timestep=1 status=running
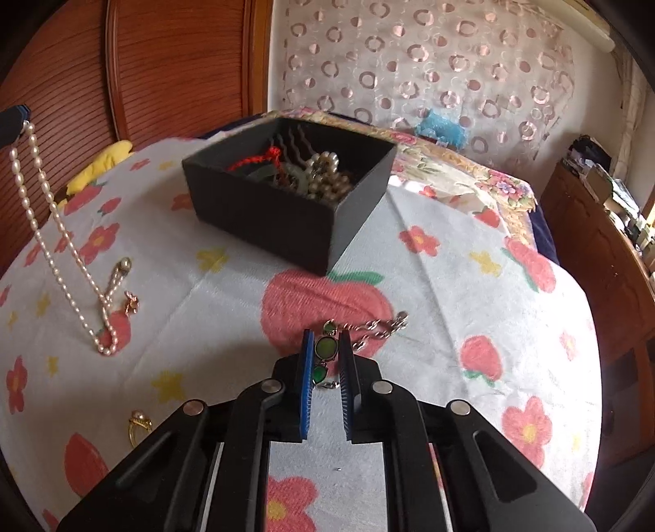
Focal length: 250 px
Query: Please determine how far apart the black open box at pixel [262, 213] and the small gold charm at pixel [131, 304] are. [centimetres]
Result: I'd say 11.0 centimeters.
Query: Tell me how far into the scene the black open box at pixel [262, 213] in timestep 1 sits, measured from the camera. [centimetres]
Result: Roughly 14.8 centimeters.
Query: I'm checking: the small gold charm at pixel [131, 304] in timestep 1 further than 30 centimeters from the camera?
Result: No.
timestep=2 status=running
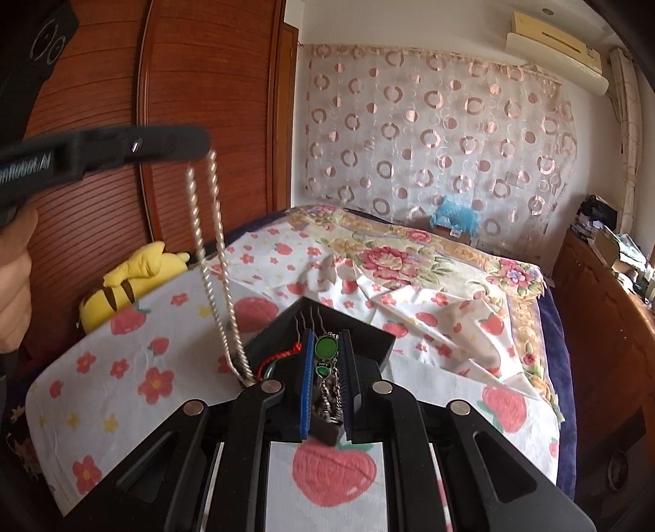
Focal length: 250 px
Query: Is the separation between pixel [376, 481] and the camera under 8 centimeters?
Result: No.
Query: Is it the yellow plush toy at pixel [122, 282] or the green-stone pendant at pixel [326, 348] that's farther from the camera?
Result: The yellow plush toy is further.
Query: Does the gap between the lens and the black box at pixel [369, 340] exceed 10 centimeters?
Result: Yes.
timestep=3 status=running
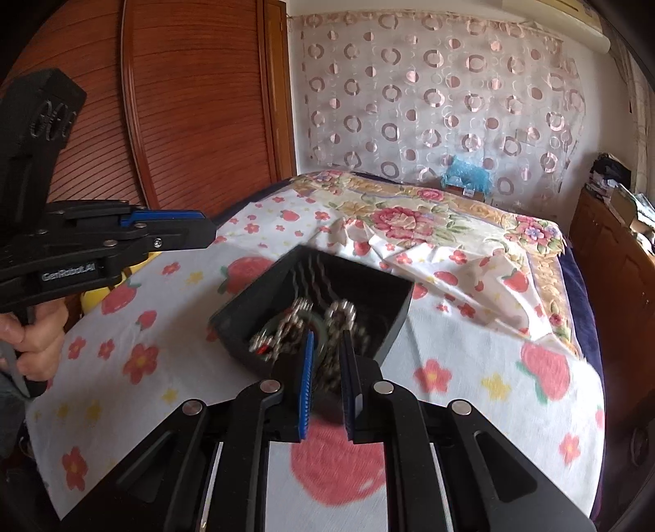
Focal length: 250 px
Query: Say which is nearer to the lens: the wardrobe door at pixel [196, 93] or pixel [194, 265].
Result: Should be pixel [194, 265].
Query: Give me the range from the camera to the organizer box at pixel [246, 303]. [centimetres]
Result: Close to 21.9 centimeters.
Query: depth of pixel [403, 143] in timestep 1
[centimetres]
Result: Its depth is about 107.2 centimeters.
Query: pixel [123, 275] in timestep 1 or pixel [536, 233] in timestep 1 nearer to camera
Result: Pixel [123, 275] in timestep 1 is the nearer one.
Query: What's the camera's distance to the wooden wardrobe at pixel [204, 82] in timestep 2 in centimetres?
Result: I'd estimate 69.3 centimeters.
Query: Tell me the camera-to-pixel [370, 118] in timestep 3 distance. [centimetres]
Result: 169.2 centimeters.
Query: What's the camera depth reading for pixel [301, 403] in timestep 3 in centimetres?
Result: 7.3 centimeters from the camera.
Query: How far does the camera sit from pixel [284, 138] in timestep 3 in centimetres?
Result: Roughly 198.4 centimeters from the viewpoint.
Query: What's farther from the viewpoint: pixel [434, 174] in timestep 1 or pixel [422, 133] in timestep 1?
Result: pixel [422, 133] in timestep 1
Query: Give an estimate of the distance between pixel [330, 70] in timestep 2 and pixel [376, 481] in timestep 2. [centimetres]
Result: My estimate is 241.2 centimeters.
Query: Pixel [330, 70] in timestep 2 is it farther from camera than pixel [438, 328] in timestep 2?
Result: Yes.
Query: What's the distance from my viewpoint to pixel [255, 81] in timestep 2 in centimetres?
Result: Close to 91.0 centimeters.
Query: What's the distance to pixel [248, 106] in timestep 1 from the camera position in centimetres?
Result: Roughly 108.2 centimeters from the viewpoint.
